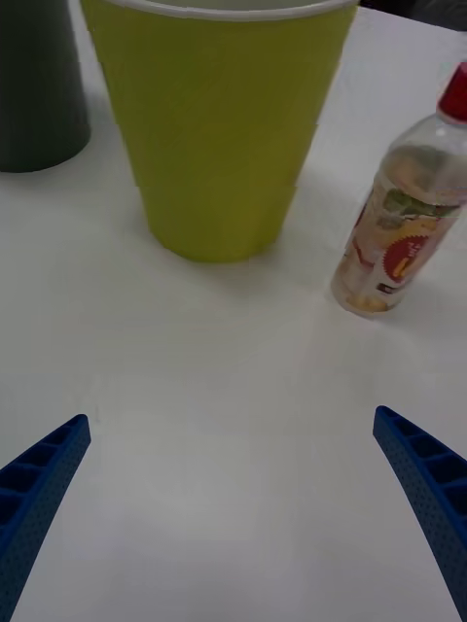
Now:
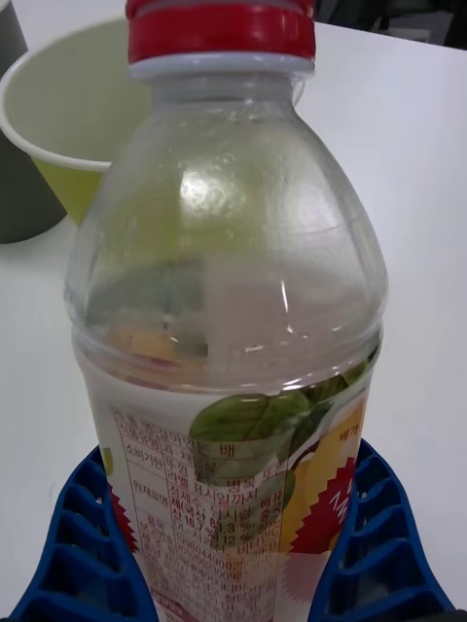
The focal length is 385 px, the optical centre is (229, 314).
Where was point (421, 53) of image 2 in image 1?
[426, 33]
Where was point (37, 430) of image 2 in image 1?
[60, 347]
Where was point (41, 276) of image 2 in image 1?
[56, 206]
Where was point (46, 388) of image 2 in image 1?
[67, 308]
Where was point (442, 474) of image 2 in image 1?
out of view
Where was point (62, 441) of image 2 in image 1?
[88, 358]
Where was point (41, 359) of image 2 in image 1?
[60, 281]
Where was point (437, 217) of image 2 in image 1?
hidden
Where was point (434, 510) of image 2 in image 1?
out of view
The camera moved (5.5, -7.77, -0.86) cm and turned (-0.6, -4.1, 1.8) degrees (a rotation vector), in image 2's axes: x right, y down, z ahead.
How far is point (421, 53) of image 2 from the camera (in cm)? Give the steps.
Same point in image 1: (426, 33)
Lens distortion: too large to triangulate
Depth ≈ 71.1 cm
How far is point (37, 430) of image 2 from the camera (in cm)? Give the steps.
Same point in image 1: (60, 347)
Lens distortion: small
Corrected for the turn = (60, 347) rotated by (0.6, 4.1, -1.8) degrees = (93, 347)
Disparity in y = 347 − 430 = -83 px
Pixels from centre = 347 − 314 = 33 px
Depth = (focal length × move down − pixels from centre × move ahead) ÷ disparity = (385 × (-7.77) − 33 × (-0.86)) ÷ (-83) = (-2991.45 − (-28.38)) ÷ (-83) = -2963.07 ÷ (-83) = 35.7 cm
